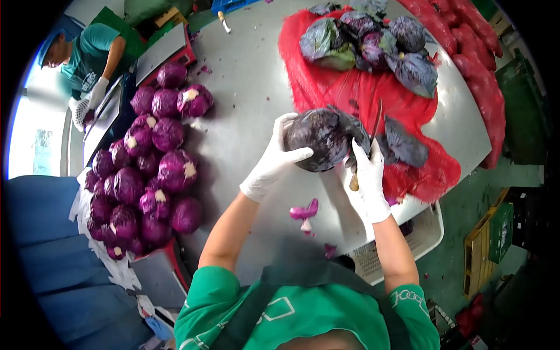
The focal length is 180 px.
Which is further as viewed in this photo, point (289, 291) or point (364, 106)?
point (364, 106)

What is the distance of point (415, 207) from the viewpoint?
448mm

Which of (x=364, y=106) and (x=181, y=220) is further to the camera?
(x=364, y=106)

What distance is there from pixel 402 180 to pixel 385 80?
0.314m

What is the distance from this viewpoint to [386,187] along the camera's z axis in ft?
1.285

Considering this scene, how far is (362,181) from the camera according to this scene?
316mm

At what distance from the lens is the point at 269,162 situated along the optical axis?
0.325 metres

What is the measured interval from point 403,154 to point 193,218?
0.617 metres

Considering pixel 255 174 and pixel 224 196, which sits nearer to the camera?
pixel 255 174

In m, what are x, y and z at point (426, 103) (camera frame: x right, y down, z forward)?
(0.468, -0.240, 0.417)

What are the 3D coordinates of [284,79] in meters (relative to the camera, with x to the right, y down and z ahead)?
(0.001, -0.299, 0.493)

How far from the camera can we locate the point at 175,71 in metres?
0.436

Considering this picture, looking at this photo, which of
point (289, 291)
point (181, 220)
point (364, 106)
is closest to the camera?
point (289, 291)

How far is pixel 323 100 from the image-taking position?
45.6cm

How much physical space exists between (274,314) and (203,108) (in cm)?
52.4

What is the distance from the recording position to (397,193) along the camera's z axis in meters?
0.405

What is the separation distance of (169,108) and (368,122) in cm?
60.5

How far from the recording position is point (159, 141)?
16.83 inches

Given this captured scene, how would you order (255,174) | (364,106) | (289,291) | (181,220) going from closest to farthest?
(289,291) → (255,174) → (181,220) → (364,106)

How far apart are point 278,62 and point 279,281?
0.582m

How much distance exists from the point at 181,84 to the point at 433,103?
85.1 centimetres

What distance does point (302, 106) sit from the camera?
1.600 feet

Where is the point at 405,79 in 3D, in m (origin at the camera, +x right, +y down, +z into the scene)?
(0.357, -0.287, 0.380)
